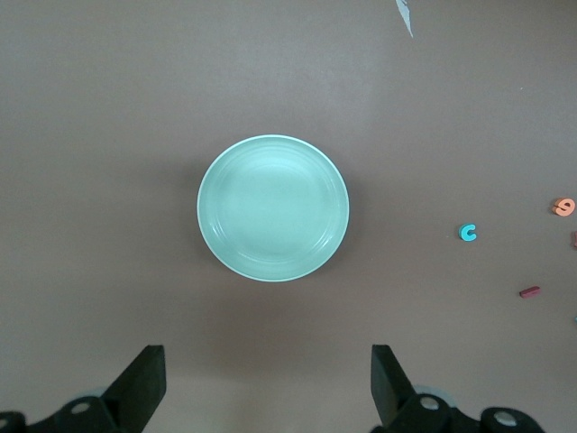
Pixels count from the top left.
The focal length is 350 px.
Q1. How far from the camera would you say the round orange foam letter @ (563, 207) is? Use inches. A rough figure will do. Format: JSON
A1. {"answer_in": 19}

Q2. Pixel (422, 58) — depth? Use inches. A rough figure will do. Format: JSON
A2. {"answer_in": 17}

Q3. Depth-wise, which is further back, pixel (483, 290) or pixel (499, 113)? Format: JSON
A3. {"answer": "pixel (483, 290)"}

Q4. Less than 11 in from the camera: is that where pixel (308, 197) is? Format: JSON
A4. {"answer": false}

Q5. Does pixel (267, 110) fall at a range of less than 10 in from the camera? Format: JSON
A5. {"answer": false}

Q6. Determine whether pixel (315, 28) or pixel (19, 271) is closer to the camera. Format: JSON
A6. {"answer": "pixel (315, 28)"}

